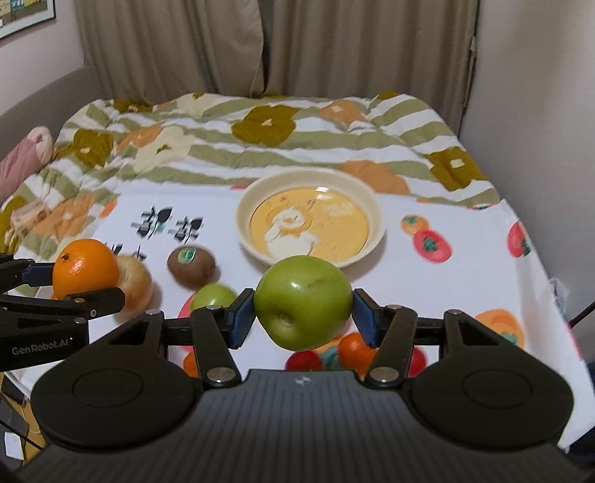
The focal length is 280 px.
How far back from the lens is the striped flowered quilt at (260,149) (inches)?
Approximately 35.4 in
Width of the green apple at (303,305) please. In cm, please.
Approximately 4.7 cm
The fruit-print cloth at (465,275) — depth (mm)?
Approximately 323 mm
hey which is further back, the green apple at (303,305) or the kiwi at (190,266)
The kiwi
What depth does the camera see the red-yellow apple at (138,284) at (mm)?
Approximately 261 mm
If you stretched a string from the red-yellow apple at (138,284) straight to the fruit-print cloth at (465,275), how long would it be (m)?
Approximately 0.403 m
